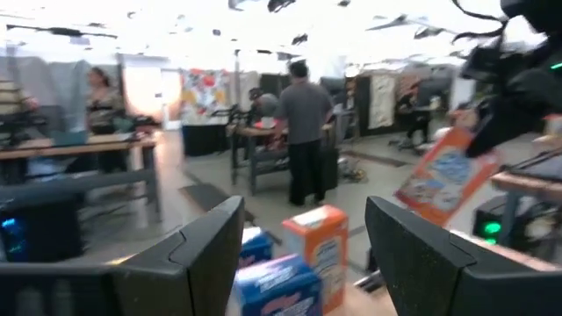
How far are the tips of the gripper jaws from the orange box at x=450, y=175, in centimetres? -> Straight-line range from the fingertips to the orange box at x=450, y=175: 33.5 cm.
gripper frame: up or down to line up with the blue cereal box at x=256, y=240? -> To aim directly at the blue cereal box at x=256, y=240, the end effector must shift, in its own frame, down.
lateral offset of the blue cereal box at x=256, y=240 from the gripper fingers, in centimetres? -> The left-right offset of the blue cereal box at x=256, y=240 with respect to the end effector is 3.7 cm left.
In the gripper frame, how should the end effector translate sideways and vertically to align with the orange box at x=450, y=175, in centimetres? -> The in-plane displacement from the gripper axis to the orange box at x=450, y=175 amounts to 20.8 cm right and 9.0 cm down.
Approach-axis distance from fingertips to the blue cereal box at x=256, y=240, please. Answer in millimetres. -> Counting only the direction the gripper points, the blue cereal box at x=256, y=240 is ahead of the jaw tips by 149 mm.
